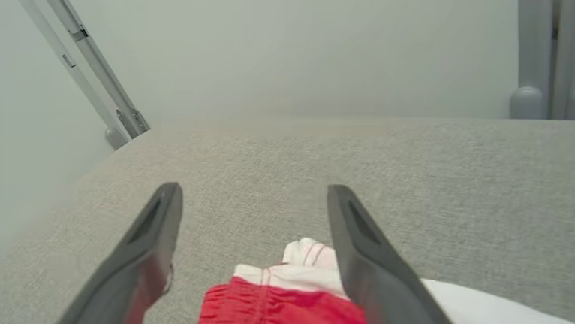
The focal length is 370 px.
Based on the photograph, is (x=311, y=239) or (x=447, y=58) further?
(x=447, y=58)

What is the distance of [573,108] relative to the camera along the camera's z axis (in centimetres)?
52.9

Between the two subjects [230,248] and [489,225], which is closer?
[489,225]

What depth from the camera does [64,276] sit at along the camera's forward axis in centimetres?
31.1

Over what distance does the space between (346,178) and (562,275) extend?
0.141 m

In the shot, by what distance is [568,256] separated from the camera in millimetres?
192

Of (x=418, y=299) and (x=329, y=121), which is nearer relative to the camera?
(x=418, y=299)

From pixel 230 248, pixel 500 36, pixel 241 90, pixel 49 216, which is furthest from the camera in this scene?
pixel 241 90

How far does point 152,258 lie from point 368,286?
0.152 feet

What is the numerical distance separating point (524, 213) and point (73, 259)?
352 mm

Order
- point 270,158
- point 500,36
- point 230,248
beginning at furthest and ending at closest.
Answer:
point 500,36
point 270,158
point 230,248

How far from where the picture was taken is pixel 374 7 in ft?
1.846

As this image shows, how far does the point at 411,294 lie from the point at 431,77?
1.888ft

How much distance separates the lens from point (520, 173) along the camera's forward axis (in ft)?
0.815

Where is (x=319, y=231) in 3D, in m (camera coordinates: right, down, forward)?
(0.021, 0.047, 0.252)

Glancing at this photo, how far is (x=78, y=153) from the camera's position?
91.0cm

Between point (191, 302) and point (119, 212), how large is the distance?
17.2 centimetres

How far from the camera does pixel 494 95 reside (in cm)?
57.0

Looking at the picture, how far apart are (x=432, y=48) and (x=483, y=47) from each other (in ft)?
0.213

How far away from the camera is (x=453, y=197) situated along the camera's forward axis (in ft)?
0.803

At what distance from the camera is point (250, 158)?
365mm

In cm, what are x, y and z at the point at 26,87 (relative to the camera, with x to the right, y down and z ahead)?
(-60.7, -17.5, 79.8)

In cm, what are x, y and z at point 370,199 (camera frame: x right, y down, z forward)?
(5.7, 2.6, 26.4)
